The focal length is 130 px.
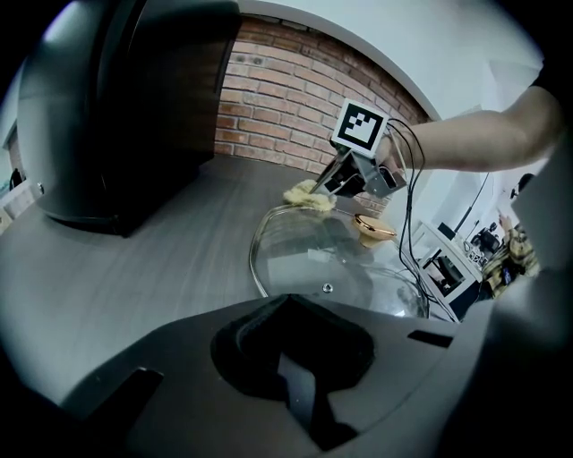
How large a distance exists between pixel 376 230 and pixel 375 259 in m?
0.10

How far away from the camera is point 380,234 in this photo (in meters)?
0.15

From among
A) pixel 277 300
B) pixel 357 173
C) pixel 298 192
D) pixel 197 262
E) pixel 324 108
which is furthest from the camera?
pixel 324 108

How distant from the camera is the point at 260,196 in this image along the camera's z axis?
0.29 meters

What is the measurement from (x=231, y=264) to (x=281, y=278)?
0.06 m

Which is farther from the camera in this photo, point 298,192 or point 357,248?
point 298,192

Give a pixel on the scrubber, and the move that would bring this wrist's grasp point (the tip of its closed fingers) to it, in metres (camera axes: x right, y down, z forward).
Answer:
(306, 196), offset (0.029, -0.115, 0.148)

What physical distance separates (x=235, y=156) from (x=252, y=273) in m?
0.61

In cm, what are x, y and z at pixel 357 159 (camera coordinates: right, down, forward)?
(10.1, -9.9, 17.0)

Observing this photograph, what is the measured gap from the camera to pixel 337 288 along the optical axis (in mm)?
150

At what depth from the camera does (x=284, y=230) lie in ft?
0.70

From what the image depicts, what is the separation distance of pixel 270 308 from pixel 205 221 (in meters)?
0.16

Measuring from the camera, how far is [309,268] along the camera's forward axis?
16.5 centimetres

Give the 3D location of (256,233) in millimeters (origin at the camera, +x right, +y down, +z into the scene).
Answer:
(-44, 8, 189)

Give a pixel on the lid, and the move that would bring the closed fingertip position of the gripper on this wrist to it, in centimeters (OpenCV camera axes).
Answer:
(330,258), offset (5.5, -0.8, 8.0)

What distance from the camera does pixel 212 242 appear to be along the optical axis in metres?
0.16

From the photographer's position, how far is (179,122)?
0.542 ft

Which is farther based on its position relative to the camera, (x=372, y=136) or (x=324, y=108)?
(x=324, y=108)

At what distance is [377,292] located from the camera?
0.510ft
